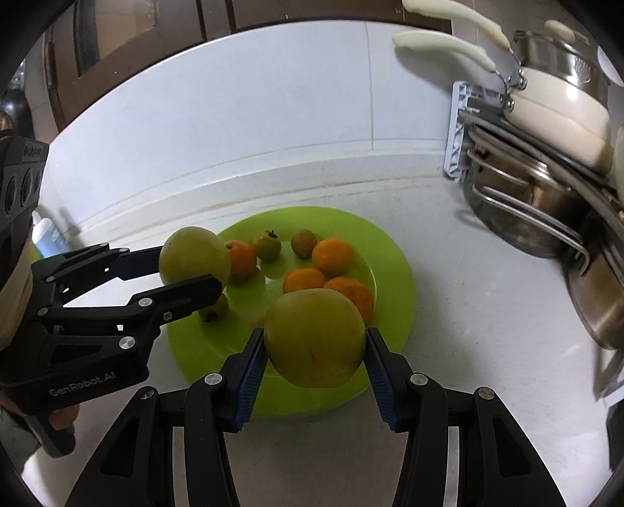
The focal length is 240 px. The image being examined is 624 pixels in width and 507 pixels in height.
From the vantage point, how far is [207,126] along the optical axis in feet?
0.859

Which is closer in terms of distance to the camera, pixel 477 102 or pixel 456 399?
pixel 456 399

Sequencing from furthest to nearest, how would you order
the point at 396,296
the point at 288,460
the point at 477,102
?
the point at 477,102 > the point at 396,296 > the point at 288,460

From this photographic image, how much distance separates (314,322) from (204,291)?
67 millimetres

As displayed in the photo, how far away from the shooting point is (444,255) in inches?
8.98

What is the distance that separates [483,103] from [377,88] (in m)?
0.162

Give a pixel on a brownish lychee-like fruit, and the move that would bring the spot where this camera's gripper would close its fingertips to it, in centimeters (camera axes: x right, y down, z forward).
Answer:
(302, 242), offset (-1.3, -6.0, 9.6)

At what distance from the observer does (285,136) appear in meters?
0.293

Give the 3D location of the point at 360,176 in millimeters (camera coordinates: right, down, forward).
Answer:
(66, -136, 336)

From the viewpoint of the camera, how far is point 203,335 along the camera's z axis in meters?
0.180

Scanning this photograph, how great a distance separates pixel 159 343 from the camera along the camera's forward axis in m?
0.189

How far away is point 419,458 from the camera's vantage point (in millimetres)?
41

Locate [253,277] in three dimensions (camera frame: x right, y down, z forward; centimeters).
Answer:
(-6.0, 1.0, 22.6)

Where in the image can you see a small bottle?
[45,233]

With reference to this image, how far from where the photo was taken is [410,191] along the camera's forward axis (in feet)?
1.036

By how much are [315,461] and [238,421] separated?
3.79 inches

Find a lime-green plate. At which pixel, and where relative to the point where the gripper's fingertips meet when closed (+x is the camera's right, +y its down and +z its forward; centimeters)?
(394, 273), offset (6.6, -3.1, 6.7)

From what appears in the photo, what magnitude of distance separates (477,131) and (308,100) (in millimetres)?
219

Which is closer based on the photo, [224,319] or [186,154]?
[224,319]

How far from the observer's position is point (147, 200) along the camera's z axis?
0.315 metres

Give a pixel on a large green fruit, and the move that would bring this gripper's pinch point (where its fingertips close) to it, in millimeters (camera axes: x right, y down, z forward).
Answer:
(193, 252), offset (-72, -45, -2)
